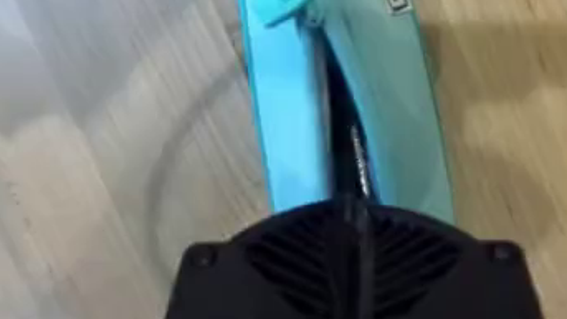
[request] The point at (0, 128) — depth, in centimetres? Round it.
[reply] Close to 33 cm.
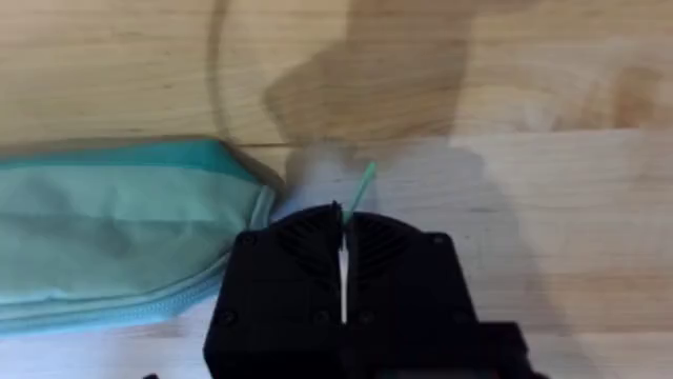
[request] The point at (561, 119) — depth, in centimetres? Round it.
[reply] Close to 20 cm.
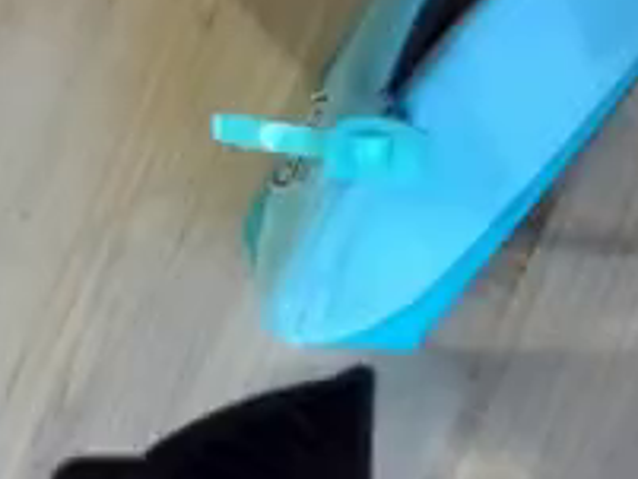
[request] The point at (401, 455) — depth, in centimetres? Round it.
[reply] Close to 41 cm.
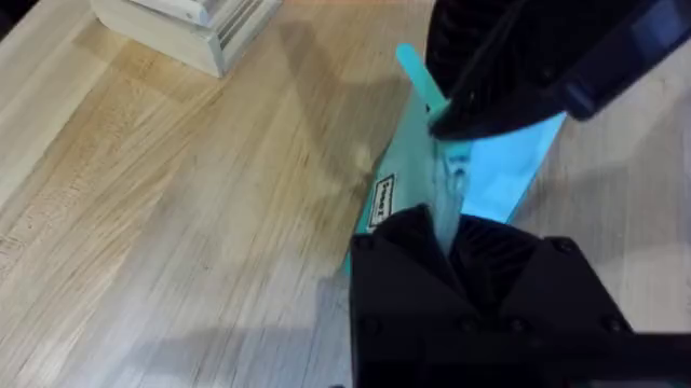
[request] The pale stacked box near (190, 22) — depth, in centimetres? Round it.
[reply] Close to 28 cm.
